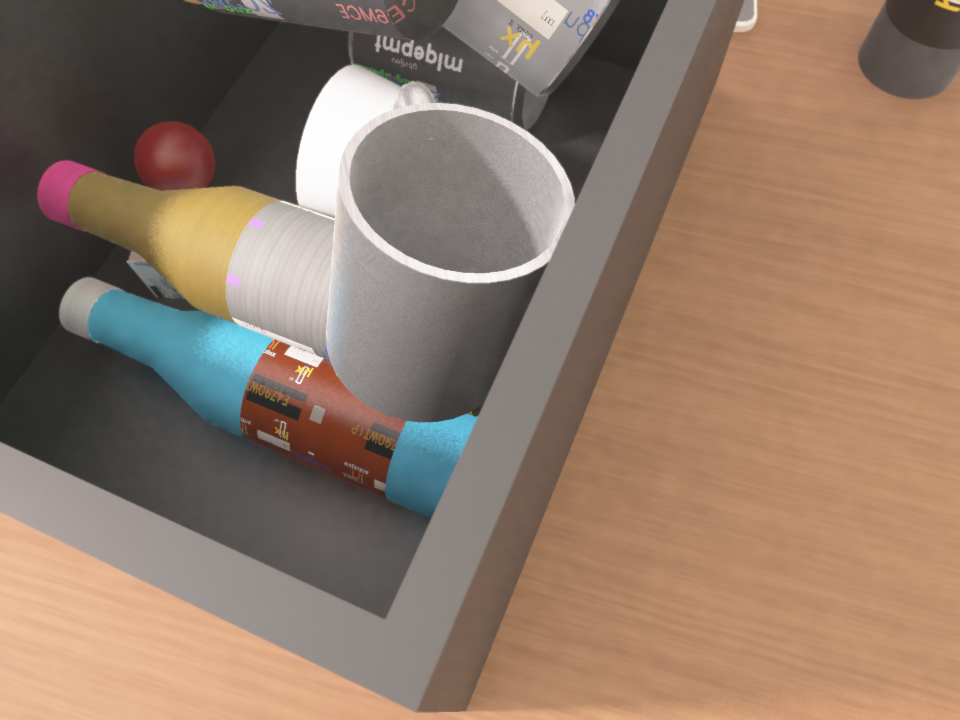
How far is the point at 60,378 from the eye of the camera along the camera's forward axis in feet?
1.358

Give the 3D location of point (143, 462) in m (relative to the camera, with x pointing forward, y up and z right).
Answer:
(0.393, -0.052, -0.172)

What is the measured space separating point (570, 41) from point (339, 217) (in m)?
0.188

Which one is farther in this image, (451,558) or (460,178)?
(460,178)

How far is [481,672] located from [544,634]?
0.034 metres

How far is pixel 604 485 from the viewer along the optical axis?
1.263 ft

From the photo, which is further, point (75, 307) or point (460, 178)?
point (75, 307)

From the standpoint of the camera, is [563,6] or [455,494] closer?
[455,494]

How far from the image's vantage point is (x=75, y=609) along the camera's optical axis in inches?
14.43

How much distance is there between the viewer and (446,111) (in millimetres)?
233

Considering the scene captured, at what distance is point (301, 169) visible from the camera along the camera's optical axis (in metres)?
0.345

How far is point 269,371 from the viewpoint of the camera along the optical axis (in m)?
0.347

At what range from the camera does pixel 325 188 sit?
34.8 cm

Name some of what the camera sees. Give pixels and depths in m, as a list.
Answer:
- mug (445, 219): 0.274 m
- bottle (273, 395): 0.344 m

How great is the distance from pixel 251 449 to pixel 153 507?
5.4 centimetres

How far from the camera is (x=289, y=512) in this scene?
380 mm

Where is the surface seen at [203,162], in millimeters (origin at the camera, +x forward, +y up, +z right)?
(400, 103, -144)

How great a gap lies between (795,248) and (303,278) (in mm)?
284
